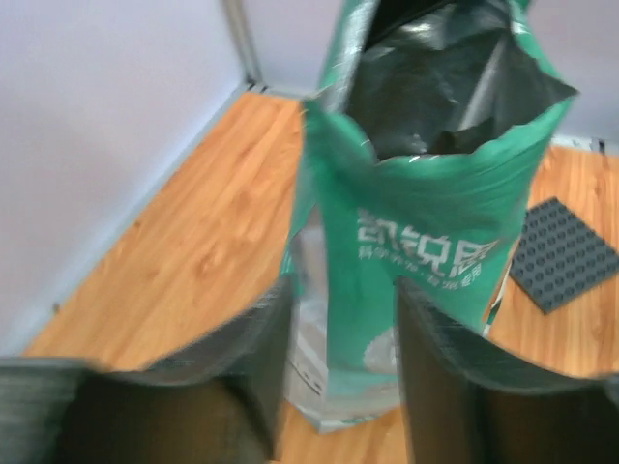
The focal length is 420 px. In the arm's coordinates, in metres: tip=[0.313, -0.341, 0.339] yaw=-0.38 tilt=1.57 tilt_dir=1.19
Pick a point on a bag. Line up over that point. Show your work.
Bag: pixel (423, 190)
Going straight down, the gripper lands: below the picture
Error right in the picture ≈ 0.029 m
Error up in the picture ≈ 0.019 m
Picture right, in the arm's axes = (cos(yaw), sin(yaw)) = (cos(-0.38), sin(-0.38)) = (0.929, -0.371)
Picture up, in the arm's axes = (-sin(yaw), cos(yaw)) = (0.371, 0.929)
Move = error right · picture right + error up · picture up = 0.029 · (0.929, -0.371) + 0.019 · (0.371, 0.929) = (0.034, 0.007) m
Target = tip + move = (0.313, -0.341) + (0.034, 0.007) = (0.347, -0.334) m
Length of the move = √(0.034² + 0.007²) = 0.035 m
Lined up to begin with (within 0.02 m)? 0.035 ≥ 0.02, so no
